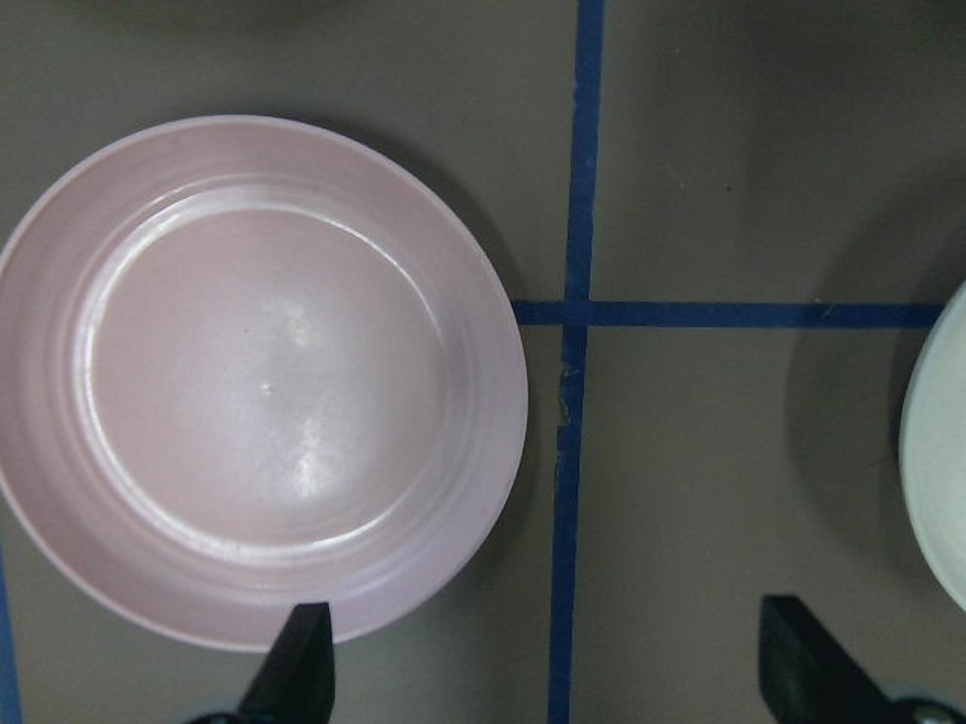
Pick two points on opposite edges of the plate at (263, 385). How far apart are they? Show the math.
Real size: about 20.4 cm
Edges: (263, 118), (263, 649)
Size in the image = 649 - 118 = 531 px
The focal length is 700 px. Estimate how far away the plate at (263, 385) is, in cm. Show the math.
Distance from the camera = focal length * real size / size in the image = 700 * 20.4 / 531 = 26.9 cm
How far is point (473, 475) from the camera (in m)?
0.281
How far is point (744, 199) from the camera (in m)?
0.266
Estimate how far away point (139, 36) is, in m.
0.250
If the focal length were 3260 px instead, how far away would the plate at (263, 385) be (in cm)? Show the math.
Distance from the camera = focal length * real size / size in the image = 3260 * 20.4 / 531 = 125.2 cm
